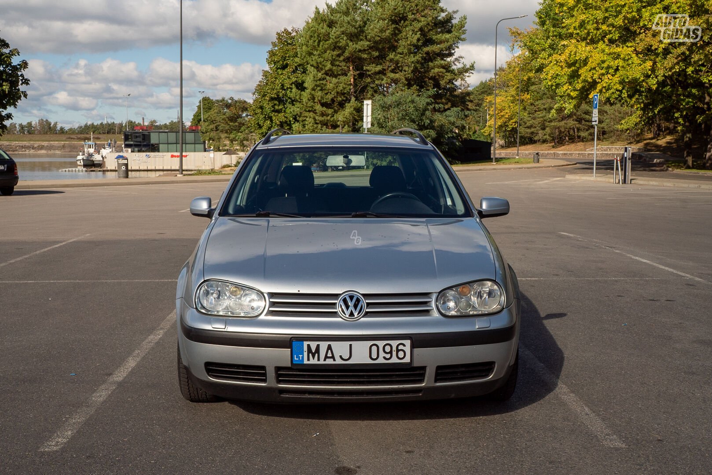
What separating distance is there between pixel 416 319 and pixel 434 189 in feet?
5.62

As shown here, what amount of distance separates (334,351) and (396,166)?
6.78 ft

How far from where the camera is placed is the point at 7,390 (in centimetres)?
429

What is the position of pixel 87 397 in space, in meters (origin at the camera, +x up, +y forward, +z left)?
(-0.93, 4.19, 1.56)

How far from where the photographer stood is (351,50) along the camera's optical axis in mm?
49844

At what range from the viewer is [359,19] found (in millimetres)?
51344

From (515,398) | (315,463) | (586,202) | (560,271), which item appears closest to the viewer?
(315,463)

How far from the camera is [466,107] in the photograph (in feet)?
181

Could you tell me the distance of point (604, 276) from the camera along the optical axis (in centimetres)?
824

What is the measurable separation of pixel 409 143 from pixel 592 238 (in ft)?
23.8

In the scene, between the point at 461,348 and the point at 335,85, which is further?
the point at 335,85

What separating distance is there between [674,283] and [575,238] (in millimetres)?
3894

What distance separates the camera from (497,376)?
12.0ft

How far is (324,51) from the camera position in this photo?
5297 cm

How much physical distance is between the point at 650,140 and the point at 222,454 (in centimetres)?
7449

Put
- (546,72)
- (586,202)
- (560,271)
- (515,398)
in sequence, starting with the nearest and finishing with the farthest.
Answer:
1. (515,398)
2. (560,271)
3. (586,202)
4. (546,72)

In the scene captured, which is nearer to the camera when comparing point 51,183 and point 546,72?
point 51,183

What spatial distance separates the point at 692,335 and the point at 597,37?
2966 centimetres

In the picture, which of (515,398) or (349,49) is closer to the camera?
(515,398)

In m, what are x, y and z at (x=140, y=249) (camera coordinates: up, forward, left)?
(-0.17, 10.39, 3.10)

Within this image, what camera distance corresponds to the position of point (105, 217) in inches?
611

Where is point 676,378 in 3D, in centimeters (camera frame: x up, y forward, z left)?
(-89, 458, -203)

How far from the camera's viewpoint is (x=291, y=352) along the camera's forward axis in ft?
11.2
